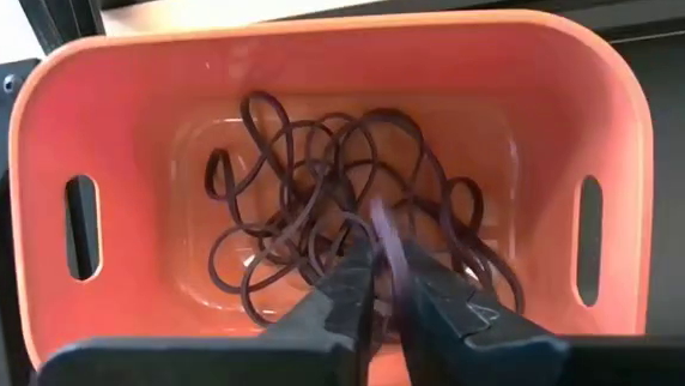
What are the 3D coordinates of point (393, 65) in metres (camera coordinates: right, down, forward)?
(0.014, -0.034, 0.104)

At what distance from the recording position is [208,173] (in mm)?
141

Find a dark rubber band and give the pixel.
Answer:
(388,243)

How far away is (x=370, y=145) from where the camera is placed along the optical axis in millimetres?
136

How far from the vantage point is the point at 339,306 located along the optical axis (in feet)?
0.221

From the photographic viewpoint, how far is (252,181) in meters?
0.139

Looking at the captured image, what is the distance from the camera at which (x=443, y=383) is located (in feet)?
0.205

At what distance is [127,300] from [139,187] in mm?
39

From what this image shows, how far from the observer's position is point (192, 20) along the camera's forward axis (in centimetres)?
15.1

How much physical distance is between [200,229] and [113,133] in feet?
0.145

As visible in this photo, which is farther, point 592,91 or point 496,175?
point 496,175

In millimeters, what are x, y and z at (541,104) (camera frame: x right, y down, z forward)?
(59, -26, 113)

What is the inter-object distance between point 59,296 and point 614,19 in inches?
7.60

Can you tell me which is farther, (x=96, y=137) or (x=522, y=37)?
(x=96, y=137)

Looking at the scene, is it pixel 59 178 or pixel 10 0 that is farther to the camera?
pixel 10 0

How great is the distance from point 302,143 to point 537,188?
0.080m

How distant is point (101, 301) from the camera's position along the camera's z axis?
0.408 ft

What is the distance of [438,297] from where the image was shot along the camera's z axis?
70 mm
